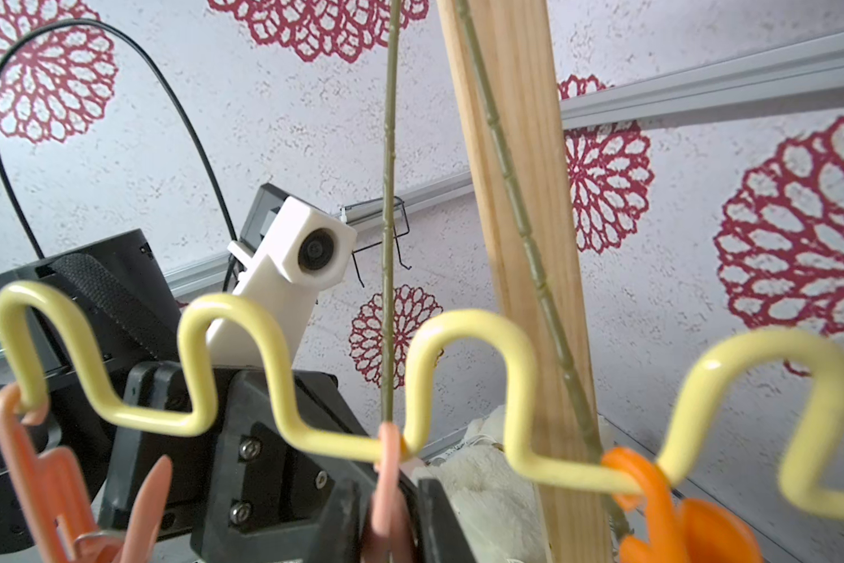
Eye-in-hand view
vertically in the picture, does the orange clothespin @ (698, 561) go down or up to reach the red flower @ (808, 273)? Up
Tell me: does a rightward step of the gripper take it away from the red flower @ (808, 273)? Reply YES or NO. NO
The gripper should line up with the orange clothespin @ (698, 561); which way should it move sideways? Right
